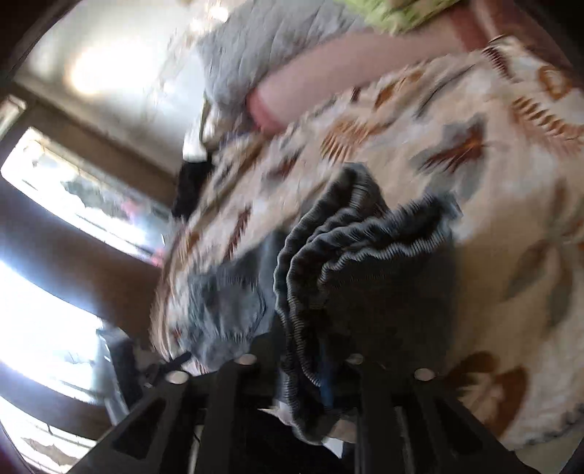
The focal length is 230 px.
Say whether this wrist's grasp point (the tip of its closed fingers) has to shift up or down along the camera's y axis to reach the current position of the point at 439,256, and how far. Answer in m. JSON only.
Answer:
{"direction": "up", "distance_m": 0.038}

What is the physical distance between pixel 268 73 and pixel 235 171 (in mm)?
344

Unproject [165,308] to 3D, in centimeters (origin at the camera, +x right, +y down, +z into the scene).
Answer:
(-43.3, 17.1, 64.4)

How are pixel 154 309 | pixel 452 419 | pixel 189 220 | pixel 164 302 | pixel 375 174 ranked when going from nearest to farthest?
pixel 452 419 < pixel 375 174 < pixel 164 302 < pixel 154 309 < pixel 189 220

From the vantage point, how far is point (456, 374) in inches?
5.44

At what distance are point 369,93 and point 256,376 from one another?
0.574 m

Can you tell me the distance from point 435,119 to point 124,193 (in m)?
1.479

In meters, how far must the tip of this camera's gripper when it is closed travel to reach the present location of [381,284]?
0.127

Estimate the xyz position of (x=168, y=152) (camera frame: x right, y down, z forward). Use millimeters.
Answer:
(-836, -691, 1187)

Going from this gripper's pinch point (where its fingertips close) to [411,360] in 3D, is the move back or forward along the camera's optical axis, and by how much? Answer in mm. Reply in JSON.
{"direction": "forward", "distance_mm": 44}

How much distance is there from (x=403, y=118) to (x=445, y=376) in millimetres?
384

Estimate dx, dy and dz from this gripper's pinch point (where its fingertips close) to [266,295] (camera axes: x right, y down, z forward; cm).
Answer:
(-4.5, 2.0, 19.8)

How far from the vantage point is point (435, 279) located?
19.0 cm

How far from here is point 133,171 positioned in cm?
106.0

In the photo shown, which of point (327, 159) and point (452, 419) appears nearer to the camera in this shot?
point (452, 419)

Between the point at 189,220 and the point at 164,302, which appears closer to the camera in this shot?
the point at 164,302

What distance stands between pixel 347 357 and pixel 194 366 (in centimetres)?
47.6

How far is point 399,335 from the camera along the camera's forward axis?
7.54 inches

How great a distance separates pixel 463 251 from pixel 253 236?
37.7 centimetres

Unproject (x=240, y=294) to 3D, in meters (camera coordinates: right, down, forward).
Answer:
(-0.090, 0.060, 0.355)

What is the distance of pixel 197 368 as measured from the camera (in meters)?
0.419

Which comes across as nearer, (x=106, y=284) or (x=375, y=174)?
(x=375, y=174)

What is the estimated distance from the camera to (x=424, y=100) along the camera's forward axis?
0.281 metres

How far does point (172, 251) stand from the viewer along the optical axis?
0.839 m

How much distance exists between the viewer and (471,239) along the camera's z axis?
0.176 meters

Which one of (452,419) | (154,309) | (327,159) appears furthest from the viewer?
(154,309)

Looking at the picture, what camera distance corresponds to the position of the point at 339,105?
465 millimetres
